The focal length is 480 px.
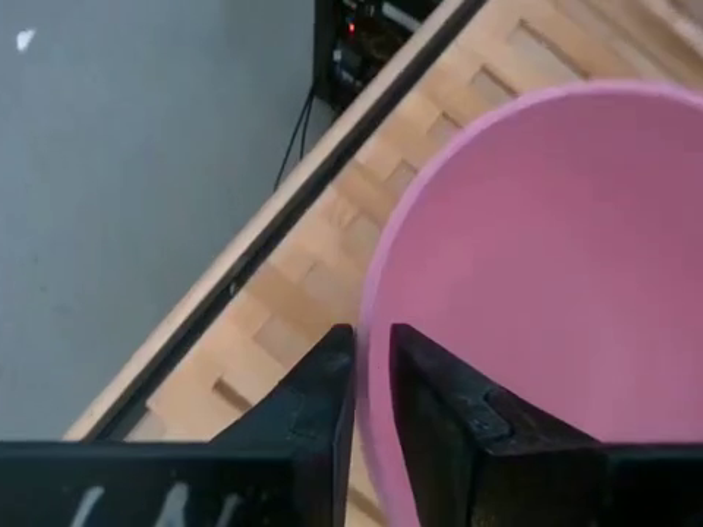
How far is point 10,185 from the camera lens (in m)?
0.92

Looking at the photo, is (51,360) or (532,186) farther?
(51,360)

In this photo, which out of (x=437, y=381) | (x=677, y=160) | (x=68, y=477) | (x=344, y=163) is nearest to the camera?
(x=68, y=477)

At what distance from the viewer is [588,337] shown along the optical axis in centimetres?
16.8

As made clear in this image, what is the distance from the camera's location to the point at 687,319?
0.520 feet

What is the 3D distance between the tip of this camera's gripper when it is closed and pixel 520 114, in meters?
0.07

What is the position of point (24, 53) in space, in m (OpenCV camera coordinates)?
(-0.676, -0.434, 0.947)

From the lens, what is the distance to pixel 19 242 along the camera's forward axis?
0.92 meters

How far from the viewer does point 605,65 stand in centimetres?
20.1

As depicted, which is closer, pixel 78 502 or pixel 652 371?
pixel 78 502

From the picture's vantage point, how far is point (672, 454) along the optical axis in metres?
0.04

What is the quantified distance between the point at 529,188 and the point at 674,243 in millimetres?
52

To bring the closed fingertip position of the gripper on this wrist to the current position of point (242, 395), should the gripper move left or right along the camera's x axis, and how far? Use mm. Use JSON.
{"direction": "left", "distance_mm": 48}

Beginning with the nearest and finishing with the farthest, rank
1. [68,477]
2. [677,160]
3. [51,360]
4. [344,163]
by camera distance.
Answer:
1. [68,477]
2. [677,160]
3. [344,163]
4. [51,360]

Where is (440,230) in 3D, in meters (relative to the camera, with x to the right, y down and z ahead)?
(0.026, -0.010, 0.142)

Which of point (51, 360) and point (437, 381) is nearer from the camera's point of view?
point (437, 381)

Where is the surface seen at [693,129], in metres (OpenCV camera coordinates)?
(0.092, -0.036, 0.131)

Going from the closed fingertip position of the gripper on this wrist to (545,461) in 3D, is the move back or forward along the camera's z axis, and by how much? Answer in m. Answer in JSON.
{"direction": "back", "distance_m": 0.065}

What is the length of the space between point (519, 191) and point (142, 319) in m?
0.91

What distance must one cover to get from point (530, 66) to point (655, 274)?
0.10 meters

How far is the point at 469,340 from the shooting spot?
15.9 centimetres

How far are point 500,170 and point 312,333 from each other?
91 mm

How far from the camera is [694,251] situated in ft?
0.50

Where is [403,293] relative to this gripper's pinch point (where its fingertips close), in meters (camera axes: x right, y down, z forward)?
(0.009, -0.011, 0.032)

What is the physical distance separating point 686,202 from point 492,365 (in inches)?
3.04

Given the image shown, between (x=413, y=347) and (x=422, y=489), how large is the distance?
0.03 metres

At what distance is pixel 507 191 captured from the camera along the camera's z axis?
145mm
